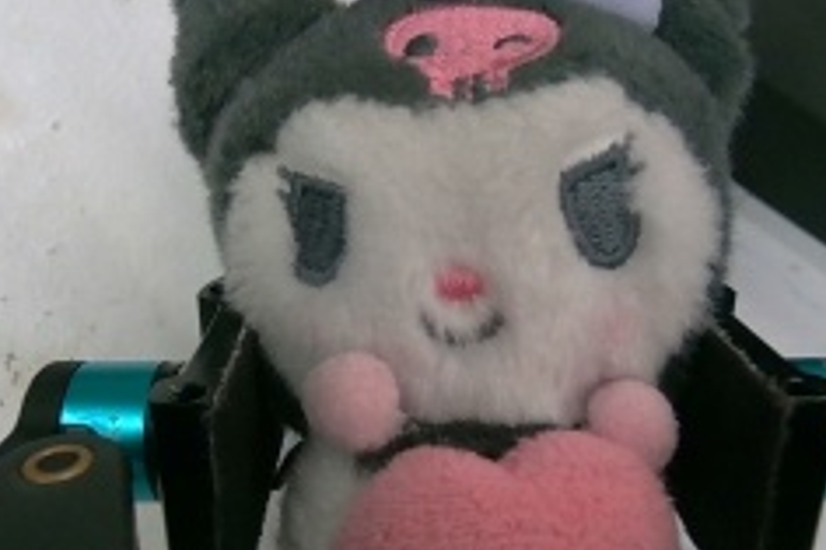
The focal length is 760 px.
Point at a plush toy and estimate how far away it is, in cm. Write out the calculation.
Pixel: (456, 131)
Edge pixels: (242, 314), (720, 280)
Apparent size = sqrt((720 - 242)**2 + (314 - 280)**2) = 479 px
Physical size ~ 5.5 cm
Distance from the camera = focal length * physical size / apparent size = 760 * 5.5 / 479 = 8.7 cm
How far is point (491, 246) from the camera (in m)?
0.079
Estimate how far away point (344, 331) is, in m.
0.081
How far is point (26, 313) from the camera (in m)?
0.169
